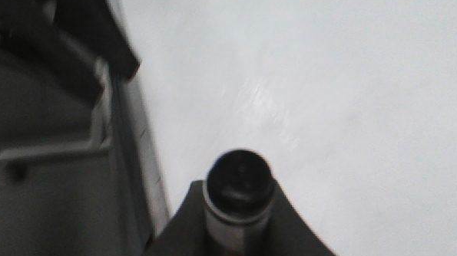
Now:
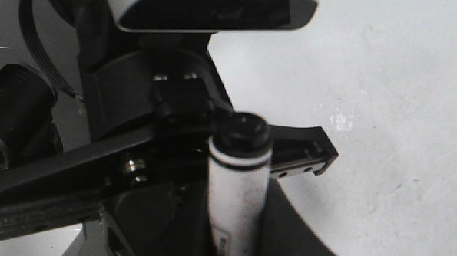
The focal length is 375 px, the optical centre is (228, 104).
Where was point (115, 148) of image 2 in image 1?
moved
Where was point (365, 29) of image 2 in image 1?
[263, 46]
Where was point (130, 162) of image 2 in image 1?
moved
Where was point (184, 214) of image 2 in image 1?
on the gripper
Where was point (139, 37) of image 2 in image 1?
moved
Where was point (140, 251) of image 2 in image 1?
on the gripper
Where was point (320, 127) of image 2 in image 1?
moved
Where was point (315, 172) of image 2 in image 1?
moved
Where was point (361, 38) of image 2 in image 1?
[258, 53]
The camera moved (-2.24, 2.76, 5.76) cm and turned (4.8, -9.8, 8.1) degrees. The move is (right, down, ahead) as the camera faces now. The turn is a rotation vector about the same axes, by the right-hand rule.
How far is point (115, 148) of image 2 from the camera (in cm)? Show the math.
Same point in image 1: it moved, so can't triangulate
Depth ≈ 12.8 cm
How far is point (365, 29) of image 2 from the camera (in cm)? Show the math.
Same point in image 1: (263, 46)
Lens distortion: small
Corrected for the turn = (263, 46) rotated by (-4.8, 9.8, -8.1) degrees = (322, 68)
Parallax in x = 322 - 365 = -43 px
Pixels from centre = 322 - 228 = 94 px
Depth = (focal length * move right - pixels from centre * move ahead) / parallax = (375 * (-2.24) - 94 * 5.76) / (-43) = (-840 - 541.44) / (-43) = -1381.44 / (-43) = 32.1 cm
